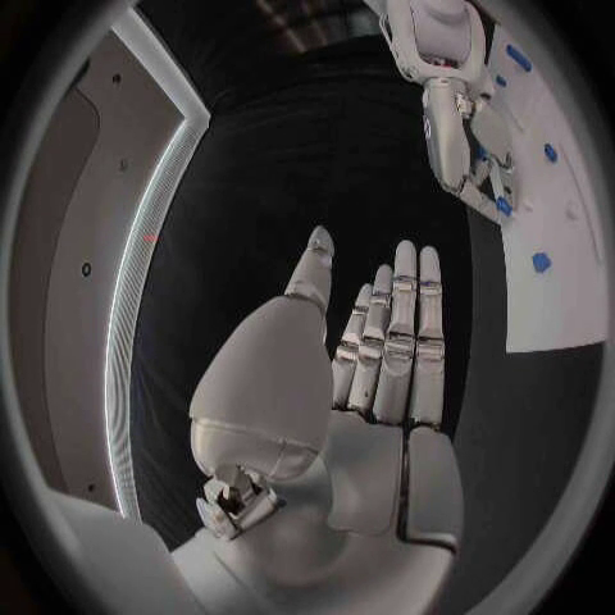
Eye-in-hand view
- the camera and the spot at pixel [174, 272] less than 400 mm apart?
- no
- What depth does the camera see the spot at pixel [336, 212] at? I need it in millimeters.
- 636 mm
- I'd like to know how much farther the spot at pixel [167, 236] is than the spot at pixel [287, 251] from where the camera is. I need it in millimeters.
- 266 mm
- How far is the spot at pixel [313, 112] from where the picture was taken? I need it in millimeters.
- 805 mm
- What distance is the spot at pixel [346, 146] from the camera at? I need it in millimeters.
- 688 mm
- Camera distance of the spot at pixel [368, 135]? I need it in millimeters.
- 671 mm
